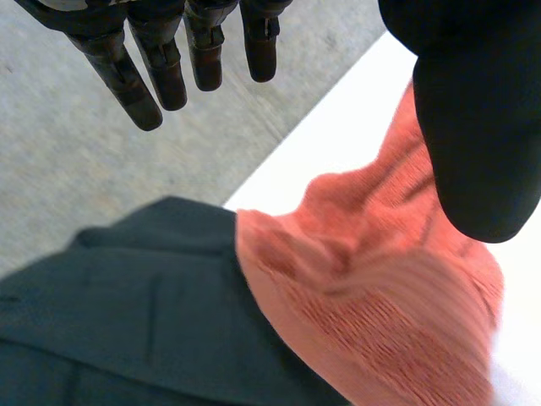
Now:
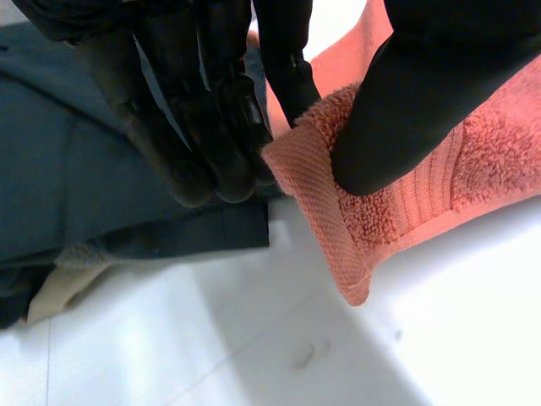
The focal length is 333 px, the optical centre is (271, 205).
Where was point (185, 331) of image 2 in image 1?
out of view
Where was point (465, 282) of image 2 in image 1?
out of view
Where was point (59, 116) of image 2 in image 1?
[63, 382]
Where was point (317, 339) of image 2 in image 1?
out of view
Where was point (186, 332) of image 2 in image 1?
out of view
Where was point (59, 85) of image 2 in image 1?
[64, 340]
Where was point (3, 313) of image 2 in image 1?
out of view
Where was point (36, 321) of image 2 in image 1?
out of view
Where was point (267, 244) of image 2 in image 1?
out of view
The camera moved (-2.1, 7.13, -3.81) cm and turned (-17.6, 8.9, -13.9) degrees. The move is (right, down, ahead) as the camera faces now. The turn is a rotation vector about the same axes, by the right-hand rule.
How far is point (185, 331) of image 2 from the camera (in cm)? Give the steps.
Match in image 1: out of view, so can't triangulate
Depth ≈ 24.9 cm
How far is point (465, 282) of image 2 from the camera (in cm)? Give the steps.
Match in image 1: out of view, so can't triangulate
Depth ≈ 19.1 cm
